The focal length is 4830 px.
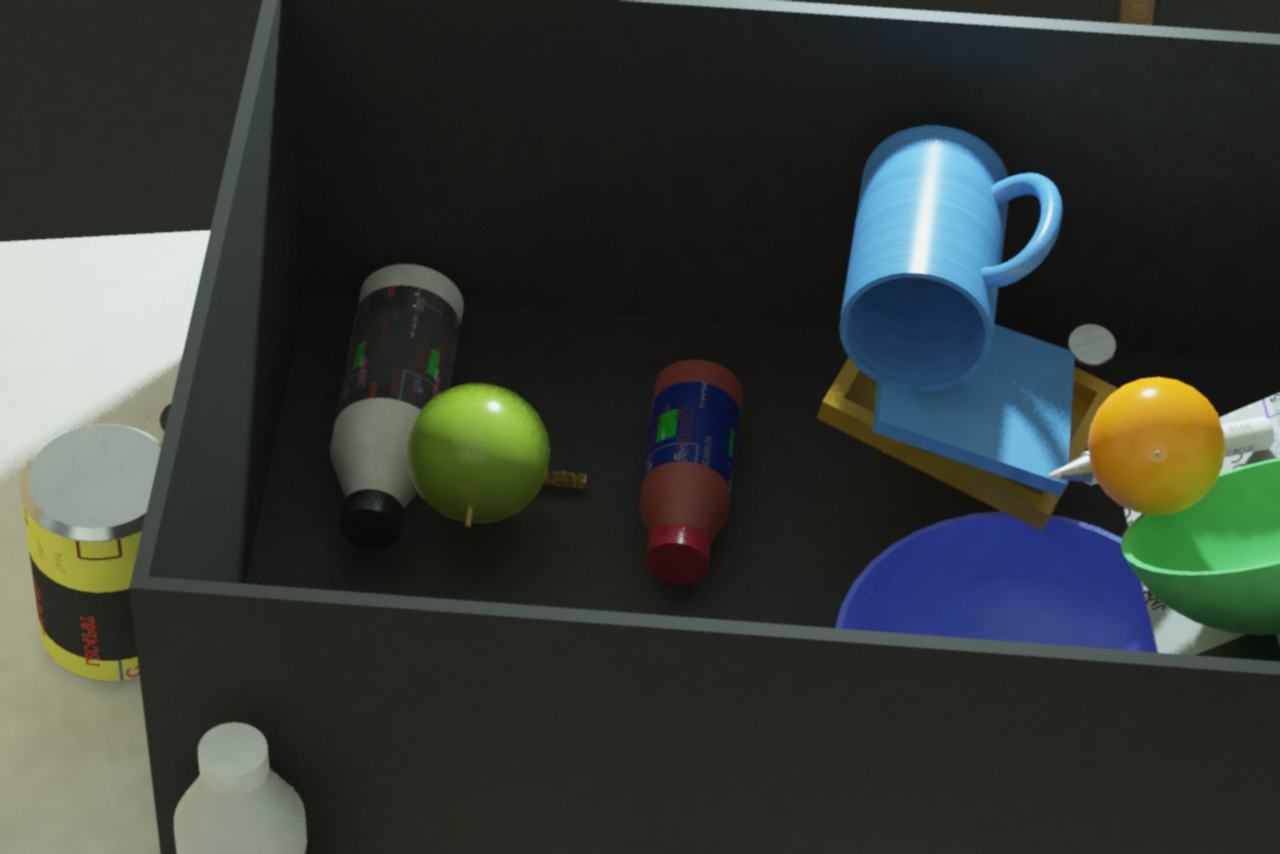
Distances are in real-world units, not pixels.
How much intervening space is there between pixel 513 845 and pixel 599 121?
400mm

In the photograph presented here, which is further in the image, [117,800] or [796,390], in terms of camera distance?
[796,390]

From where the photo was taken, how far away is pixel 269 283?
7.750ft

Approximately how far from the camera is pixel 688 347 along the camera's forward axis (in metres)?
2.464

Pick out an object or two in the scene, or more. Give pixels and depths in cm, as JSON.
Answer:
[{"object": "bottle", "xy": [689, 466], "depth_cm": 234.9}, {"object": "can", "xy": [88, 544], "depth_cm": 223.8}]

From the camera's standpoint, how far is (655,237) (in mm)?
2436

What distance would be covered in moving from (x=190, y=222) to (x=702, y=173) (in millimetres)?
1506

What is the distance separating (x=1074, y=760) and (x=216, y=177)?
1.909 meters

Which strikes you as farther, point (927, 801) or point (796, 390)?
point (796, 390)

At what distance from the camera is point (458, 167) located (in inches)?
95.01

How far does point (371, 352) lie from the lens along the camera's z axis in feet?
7.847

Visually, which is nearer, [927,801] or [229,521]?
[927,801]

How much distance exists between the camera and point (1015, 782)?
82.77 inches

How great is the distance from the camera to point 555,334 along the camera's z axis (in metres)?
2.470

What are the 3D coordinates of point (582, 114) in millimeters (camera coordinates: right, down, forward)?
(-28, -154, 2378)

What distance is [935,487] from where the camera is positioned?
2.398m

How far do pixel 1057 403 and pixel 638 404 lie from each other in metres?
0.235

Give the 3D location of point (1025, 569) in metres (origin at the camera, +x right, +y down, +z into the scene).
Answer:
(0.186, 0.069, 2.325)
